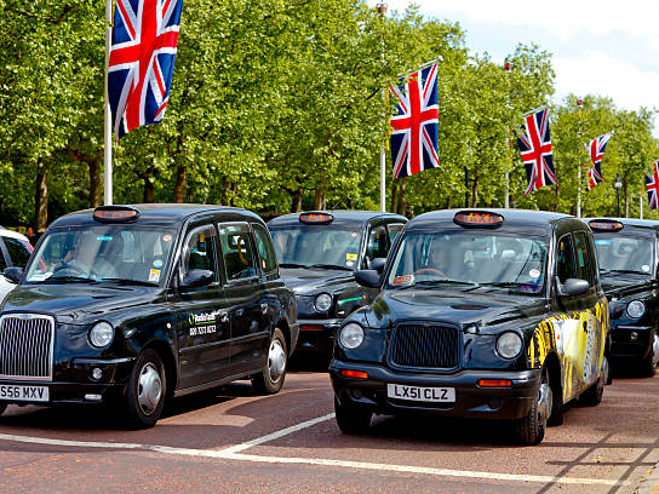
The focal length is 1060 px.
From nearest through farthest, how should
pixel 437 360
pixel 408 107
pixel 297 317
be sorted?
pixel 437 360
pixel 297 317
pixel 408 107

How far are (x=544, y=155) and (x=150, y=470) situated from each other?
3838cm

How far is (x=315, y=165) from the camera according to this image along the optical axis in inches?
1485

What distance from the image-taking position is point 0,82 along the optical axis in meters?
27.7

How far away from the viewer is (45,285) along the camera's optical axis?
32.3 ft

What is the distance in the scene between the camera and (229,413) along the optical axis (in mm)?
10282

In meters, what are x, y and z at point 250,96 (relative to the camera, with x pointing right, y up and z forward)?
(-2.87, 5.45, 38.13)

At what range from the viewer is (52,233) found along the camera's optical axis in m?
10.4

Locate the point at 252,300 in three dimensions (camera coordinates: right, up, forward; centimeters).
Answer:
(-82, -57, 1123)

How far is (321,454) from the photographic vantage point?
26.7ft

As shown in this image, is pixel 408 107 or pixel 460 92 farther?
pixel 460 92

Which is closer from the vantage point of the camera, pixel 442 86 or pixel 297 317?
pixel 297 317

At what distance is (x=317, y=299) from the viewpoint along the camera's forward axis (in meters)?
14.2

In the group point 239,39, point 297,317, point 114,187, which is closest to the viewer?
point 297,317

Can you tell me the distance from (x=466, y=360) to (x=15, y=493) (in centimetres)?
356

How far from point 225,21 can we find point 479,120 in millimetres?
19082

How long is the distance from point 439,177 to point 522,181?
1089cm

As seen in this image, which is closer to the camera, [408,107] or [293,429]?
[293,429]

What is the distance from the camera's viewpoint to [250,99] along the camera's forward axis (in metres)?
38.2

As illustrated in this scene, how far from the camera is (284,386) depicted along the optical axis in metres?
12.5

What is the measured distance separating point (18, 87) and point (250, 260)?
692 inches

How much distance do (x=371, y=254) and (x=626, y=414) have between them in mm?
5702

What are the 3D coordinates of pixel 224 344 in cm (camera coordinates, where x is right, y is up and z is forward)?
(-104, -97, 1052)
